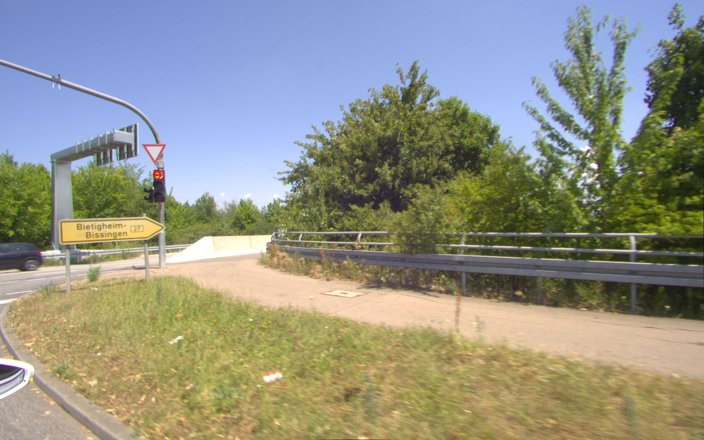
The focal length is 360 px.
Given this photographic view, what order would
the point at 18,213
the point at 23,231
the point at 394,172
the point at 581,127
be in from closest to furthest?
the point at 581,127
the point at 394,172
the point at 18,213
the point at 23,231

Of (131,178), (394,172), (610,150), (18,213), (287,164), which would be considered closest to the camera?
(610,150)

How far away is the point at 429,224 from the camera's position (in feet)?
24.4

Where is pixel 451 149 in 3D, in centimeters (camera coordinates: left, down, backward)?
(-350, -264, -1277)

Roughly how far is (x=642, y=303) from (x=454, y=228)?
3.19 meters

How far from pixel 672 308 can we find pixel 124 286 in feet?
31.4

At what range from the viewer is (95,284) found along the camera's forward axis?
345 inches

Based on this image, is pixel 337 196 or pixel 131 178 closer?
pixel 337 196

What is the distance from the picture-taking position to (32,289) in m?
9.11

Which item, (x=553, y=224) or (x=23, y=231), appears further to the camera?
(x=23, y=231)

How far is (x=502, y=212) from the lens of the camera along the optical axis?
8064 millimetres

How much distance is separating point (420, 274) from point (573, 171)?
134 inches

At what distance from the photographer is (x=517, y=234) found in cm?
718

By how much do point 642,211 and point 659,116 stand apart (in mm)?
1460

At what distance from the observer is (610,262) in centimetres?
611

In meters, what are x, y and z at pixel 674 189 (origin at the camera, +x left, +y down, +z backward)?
(-5.44, -0.60, -6.09)

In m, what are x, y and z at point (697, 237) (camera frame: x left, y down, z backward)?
(-5.07, 0.15, -5.28)

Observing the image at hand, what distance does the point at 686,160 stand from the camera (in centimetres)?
610

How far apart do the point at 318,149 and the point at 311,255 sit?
5470mm

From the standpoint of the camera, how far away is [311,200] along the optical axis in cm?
1312

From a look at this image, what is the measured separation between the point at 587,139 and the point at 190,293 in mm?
7667

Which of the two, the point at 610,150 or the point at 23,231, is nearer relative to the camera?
the point at 610,150

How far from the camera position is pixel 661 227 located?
19.0 ft
